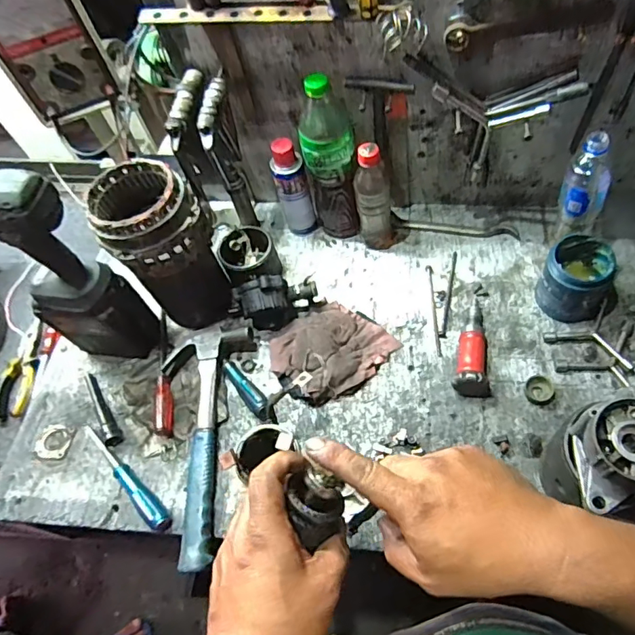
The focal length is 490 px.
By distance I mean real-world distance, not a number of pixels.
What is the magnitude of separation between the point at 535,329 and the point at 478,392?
14.4cm

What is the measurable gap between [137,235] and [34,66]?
256 mm

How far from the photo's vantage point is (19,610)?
149.6 cm

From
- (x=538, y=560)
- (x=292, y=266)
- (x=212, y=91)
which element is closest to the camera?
(x=538, y=560)

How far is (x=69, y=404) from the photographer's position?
78.3 cm

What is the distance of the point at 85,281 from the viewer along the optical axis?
0.674m

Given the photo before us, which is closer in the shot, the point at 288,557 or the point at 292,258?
the point at 288,557

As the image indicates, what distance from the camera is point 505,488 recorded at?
0.316 m

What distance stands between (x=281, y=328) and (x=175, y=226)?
0.230m

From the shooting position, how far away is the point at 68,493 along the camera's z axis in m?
0.709

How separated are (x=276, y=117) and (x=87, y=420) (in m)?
0.532

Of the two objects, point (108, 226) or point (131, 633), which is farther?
point (131, 633)

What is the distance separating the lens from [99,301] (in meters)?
0.695

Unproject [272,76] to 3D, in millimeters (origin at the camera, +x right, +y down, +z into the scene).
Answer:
(-58, -337, 715)

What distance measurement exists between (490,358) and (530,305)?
0.116m

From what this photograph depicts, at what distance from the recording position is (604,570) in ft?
0.913

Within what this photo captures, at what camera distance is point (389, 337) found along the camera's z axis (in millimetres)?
738

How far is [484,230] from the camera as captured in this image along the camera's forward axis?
0.820 m

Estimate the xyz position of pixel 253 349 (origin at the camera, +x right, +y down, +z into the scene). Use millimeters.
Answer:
(-95, 51, 780)

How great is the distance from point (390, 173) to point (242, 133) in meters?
0.245

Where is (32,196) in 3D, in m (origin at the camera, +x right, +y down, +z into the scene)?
(-0.287, -0.122, 0.550)

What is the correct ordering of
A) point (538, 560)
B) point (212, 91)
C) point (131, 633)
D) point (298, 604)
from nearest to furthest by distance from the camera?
point (538, 560) → point (298, 604) → point (212, 91) → point (131, 633)

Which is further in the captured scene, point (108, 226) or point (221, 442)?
point (221, 442)
